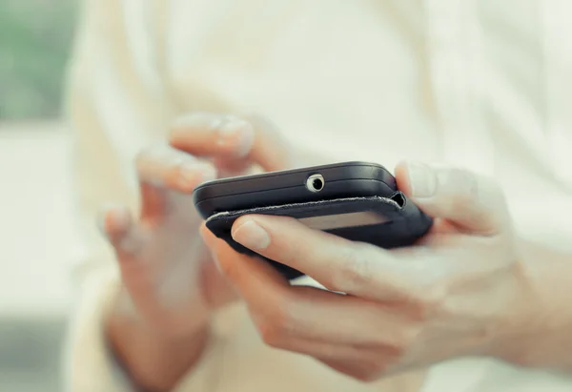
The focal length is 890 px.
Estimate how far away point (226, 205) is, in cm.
27.9
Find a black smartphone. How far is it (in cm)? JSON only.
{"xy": [316, 204], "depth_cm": 26.8}
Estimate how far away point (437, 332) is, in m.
0.332
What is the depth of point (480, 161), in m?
0.402
